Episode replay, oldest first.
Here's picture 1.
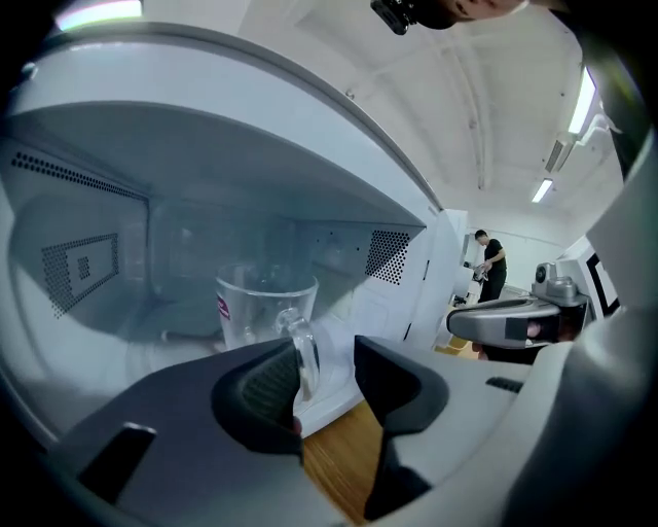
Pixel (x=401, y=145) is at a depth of 357 centimeters.
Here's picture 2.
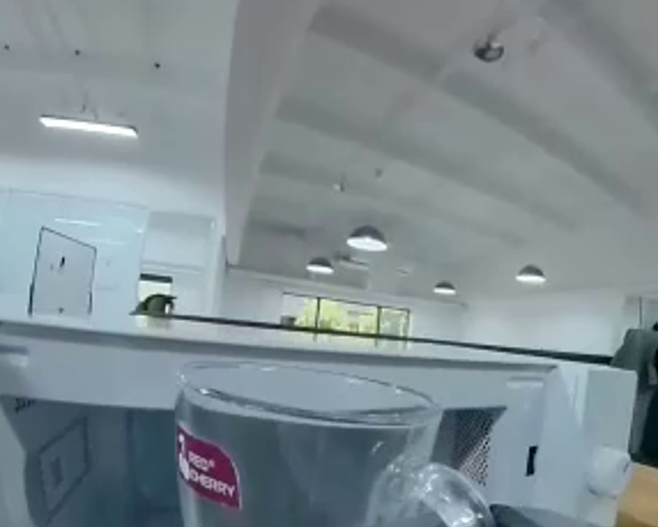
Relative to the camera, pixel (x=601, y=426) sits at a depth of 19 centimeters.
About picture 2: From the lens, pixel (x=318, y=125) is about 533 centimeters away.
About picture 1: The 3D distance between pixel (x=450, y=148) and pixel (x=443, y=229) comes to 496 centimeters.
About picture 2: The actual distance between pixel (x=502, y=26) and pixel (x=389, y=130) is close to 285 centimeters.
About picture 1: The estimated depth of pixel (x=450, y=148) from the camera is 287 centimeters.
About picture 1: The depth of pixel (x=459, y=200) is 519 centimeters.
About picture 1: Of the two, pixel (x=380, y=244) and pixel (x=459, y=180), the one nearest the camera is pixel (x=380, y=244).
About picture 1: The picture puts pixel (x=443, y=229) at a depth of 17 centimeters.
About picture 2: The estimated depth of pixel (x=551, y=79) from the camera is 320 centimeters.
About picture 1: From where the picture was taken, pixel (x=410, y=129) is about 278 centimeters away.
